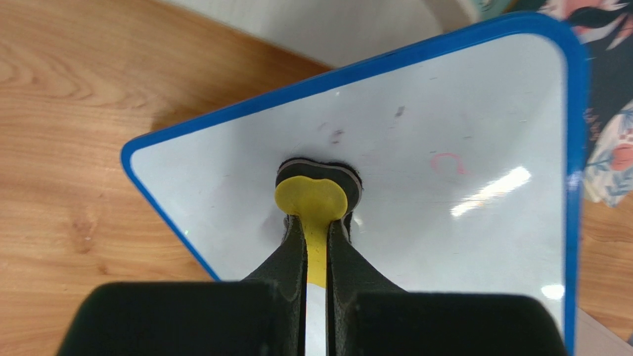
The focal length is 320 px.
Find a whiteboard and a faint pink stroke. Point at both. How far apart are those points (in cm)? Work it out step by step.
Whiteboard: at (449, 116), depth ≈ 12.6 cm
Faint pink stroke: at (438, 156), depth ≈ 13.6 cm
Offset across the image ≈ 1.5 cm
Depth offset = 13.6 − 12.6 = 1.0 cm
Total distance = √(offset across the image² + depth offset²) = √(1.5² + 1.0²) = 1.8 cm
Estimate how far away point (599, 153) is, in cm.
17.6
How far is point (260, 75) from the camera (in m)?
0.218
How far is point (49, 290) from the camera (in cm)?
22.2
